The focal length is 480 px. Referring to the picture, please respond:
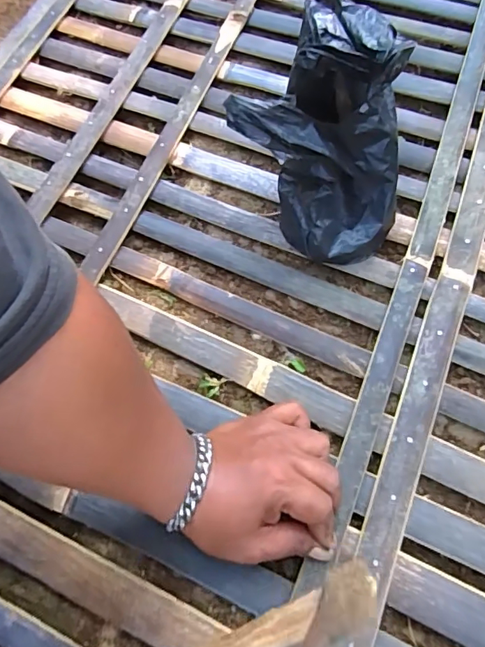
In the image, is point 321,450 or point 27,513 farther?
point 27,513

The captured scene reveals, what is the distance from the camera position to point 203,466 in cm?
40.1

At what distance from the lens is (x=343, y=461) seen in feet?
1.412

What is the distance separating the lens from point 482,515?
0.419 meters

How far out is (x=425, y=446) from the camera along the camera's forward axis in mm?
421

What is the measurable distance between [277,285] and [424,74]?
12.42 inches

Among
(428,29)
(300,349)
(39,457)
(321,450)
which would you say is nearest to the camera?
(39,457)

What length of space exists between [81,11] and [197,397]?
559 mm

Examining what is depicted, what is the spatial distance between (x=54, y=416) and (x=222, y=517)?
0.554 ft

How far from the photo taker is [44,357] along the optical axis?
0.249 m

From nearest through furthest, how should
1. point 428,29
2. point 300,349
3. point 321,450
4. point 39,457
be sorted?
point 39,457 → point 321,450 → point 300,349 → point 428,29

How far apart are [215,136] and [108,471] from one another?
14.59 inches

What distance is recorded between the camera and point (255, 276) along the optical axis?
0.489m

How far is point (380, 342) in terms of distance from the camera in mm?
442

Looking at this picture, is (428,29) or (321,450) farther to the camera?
(428,29)

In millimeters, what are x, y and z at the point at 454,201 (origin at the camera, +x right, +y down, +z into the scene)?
(222, -128, 464)

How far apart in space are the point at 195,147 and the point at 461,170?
300 millimetres

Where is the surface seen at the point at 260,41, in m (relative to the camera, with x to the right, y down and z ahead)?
(0.023, -0.362, 0.551)

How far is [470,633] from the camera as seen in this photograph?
1.309 ft

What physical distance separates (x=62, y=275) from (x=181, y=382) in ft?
0.835

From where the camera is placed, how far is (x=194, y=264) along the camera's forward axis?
510 millimetres

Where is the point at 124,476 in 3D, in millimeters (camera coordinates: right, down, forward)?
(-70, 87, 339)
